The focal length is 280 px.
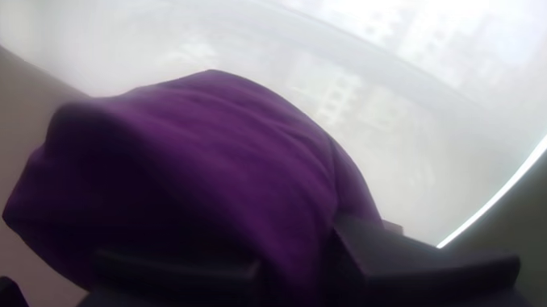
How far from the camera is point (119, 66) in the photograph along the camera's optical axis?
638mm

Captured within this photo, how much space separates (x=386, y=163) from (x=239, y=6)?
1.598ft

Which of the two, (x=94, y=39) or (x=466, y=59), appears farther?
(x=94, y=39)

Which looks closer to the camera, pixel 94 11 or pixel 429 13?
pixel 429 13

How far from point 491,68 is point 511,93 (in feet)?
0.24

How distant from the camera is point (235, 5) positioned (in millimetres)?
510

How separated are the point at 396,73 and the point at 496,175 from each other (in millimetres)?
361

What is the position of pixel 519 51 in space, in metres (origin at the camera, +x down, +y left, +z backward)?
(-0.199, -0.470, -0.351)

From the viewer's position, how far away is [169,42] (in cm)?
57.7

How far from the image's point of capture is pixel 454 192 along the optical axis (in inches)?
23.03

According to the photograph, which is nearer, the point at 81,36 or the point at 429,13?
the point at 429,13

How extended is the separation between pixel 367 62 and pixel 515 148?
405 millimetres

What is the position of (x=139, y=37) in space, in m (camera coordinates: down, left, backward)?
(-0.276, 0.338, -0.580)

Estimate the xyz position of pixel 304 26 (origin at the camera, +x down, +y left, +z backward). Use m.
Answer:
(-0.254, -0.057, -0.509)

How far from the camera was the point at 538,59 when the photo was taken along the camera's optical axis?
0.34 meters

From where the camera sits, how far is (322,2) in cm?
47.2

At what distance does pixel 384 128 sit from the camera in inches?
22.65

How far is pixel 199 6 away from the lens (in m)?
0.52

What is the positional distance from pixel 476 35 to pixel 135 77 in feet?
2.59

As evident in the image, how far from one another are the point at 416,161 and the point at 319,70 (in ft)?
1.02

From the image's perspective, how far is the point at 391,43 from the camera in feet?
1.56
